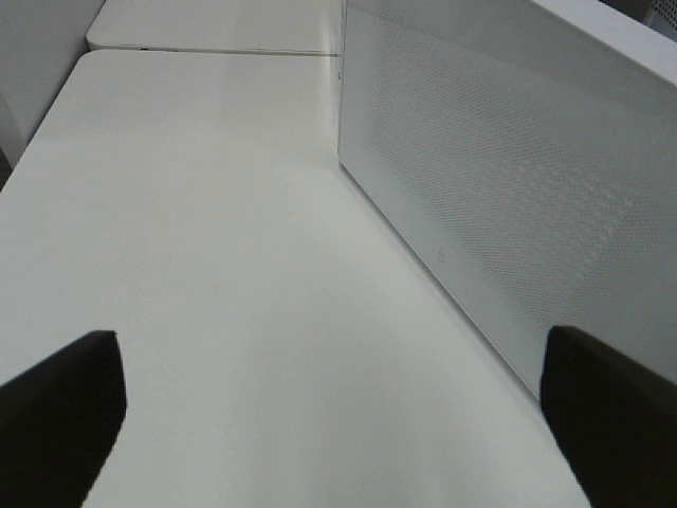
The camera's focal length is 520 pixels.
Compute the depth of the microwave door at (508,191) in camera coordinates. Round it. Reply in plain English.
Roughly 0.33 m.
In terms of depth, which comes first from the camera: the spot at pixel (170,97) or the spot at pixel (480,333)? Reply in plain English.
I'd say the spot at pixel (480,333).
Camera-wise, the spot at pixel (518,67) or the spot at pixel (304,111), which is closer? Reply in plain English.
The spot at pixel (518,67) is closer.
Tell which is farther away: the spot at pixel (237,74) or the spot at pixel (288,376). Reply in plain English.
The spot at pixel (237,74), I'd say.
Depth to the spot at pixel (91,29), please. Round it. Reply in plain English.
I'd estimate 0.71 m.
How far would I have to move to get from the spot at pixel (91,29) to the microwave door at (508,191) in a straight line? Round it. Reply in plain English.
Around 0.63 m.
